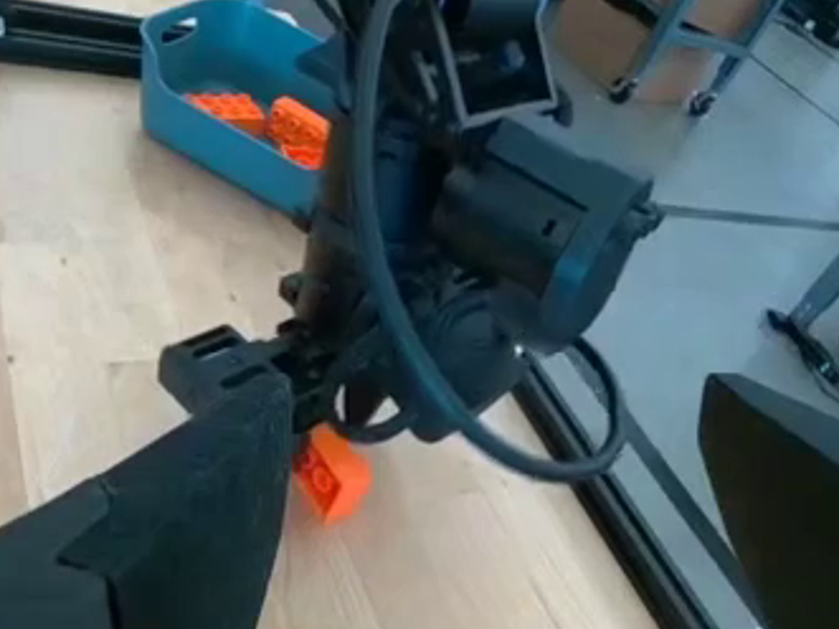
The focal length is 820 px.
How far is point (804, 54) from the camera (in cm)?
553.8
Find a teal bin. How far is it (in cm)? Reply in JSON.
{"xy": [224, 46], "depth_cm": 66.9}
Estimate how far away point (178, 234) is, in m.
0.538
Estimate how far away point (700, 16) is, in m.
3.612
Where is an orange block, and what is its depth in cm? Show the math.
Pixel: (330, 467)
Edges: (308, 495), (353, 450)
Size in pixels = sqrt((353 - 308)^2 + (495 - 450)^2) = 64 px
True size: about 3.2 cm
Distance from the camera = focal length * true size / size in pixels = 820 * 3.2 / 64 = 41.0 cm
